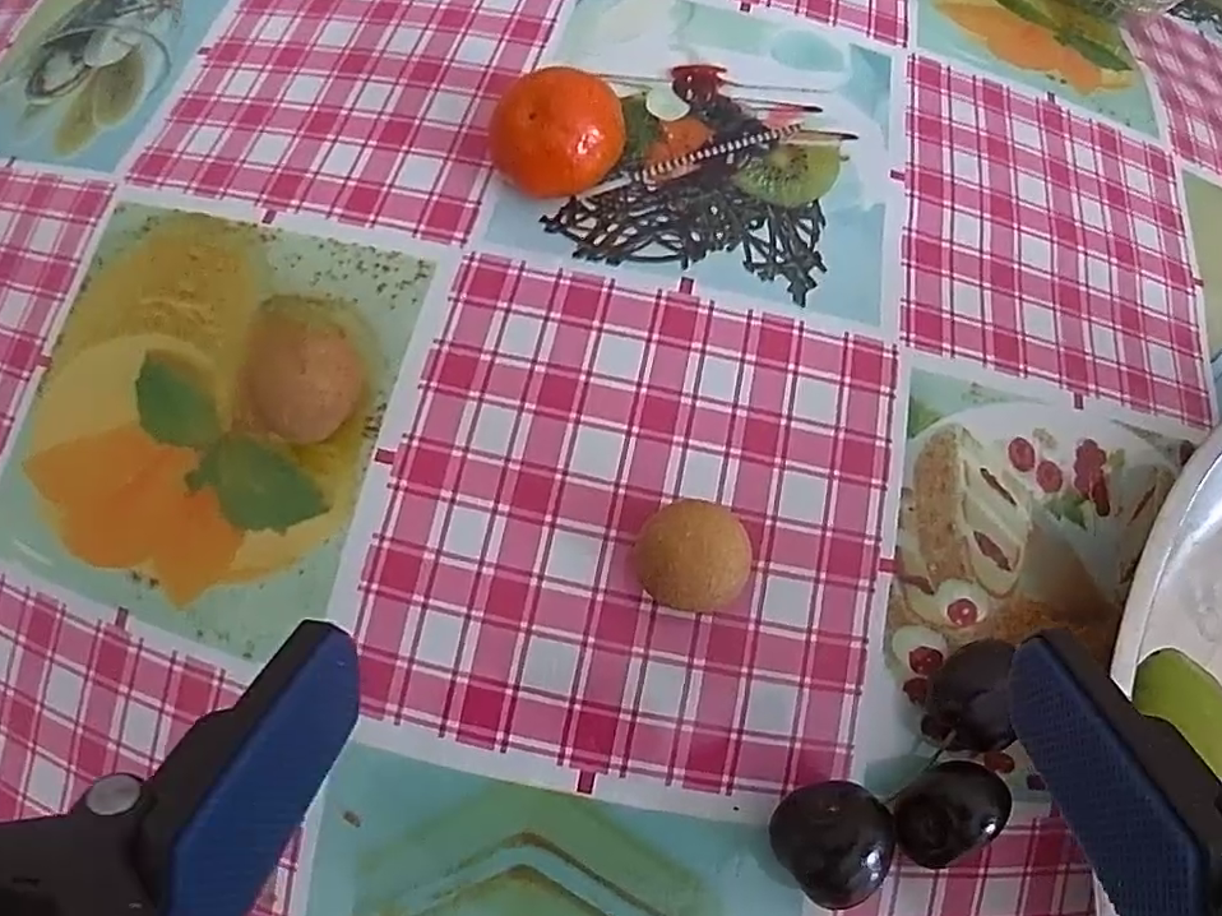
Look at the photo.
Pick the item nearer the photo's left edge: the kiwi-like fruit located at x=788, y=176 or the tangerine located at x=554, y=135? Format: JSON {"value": "the tangerine"}
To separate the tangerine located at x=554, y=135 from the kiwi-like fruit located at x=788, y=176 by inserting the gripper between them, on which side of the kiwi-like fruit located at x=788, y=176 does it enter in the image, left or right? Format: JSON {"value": "left"}
